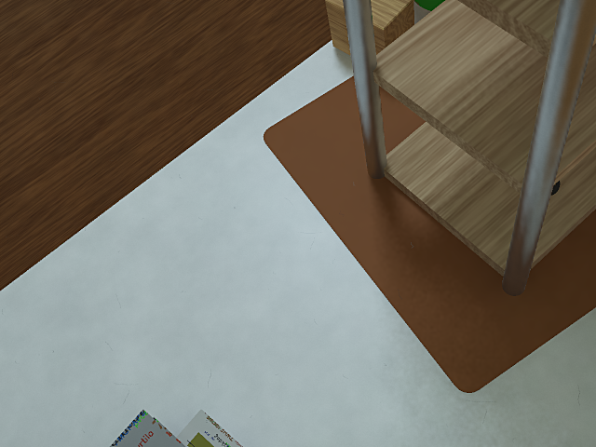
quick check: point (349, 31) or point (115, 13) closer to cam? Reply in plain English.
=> Depth-wise, of point (349, 31) and point (115, 13), the nearer is point (349, 31).
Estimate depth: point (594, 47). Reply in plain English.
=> In this image, the depth of point (594, 47) is roughly 57 centimeters.
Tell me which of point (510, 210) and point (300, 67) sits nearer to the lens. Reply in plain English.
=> Between point (510, 210) and point (300, 67), the one closer to the camera is point (510, 210).
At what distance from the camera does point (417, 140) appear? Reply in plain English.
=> The camera is separated from point (417, 140) by 74 centimeters.
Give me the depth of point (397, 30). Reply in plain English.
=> The range from the camera to point (397, 30) is 76 centimeters.
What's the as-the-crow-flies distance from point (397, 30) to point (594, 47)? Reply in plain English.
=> The segment joining point (397, 30) and point (594, 47) has a length of 24 centimeters.
